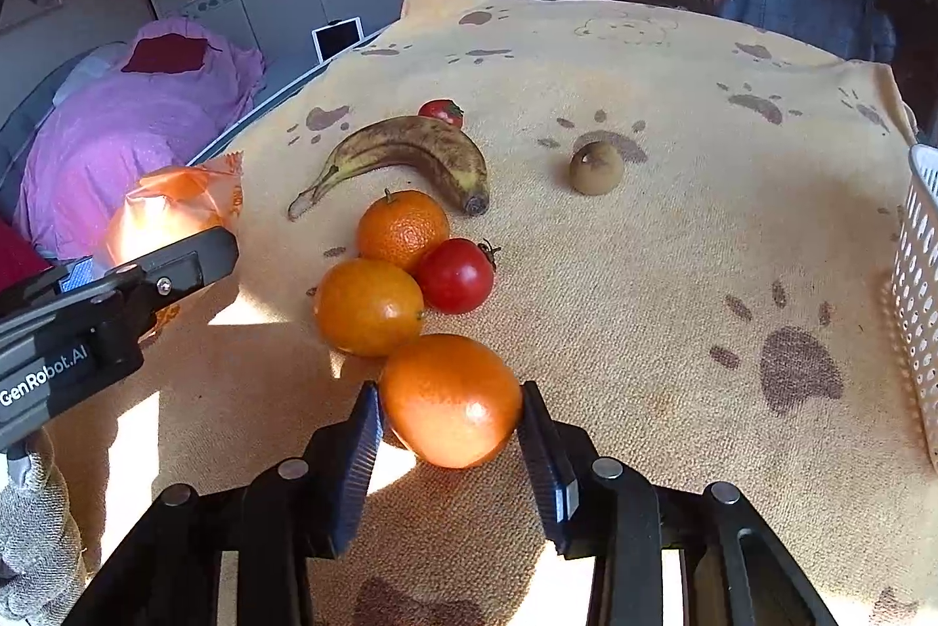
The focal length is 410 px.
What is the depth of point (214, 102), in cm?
130.3
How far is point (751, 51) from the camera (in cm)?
27.4
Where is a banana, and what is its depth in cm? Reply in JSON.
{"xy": [434, 147], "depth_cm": 20.5}
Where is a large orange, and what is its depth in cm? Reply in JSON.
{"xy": [449, 393], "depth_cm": 10.2}
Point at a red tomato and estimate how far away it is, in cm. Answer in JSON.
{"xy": [456, 272], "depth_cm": 15.1}
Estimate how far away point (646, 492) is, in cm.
6.5
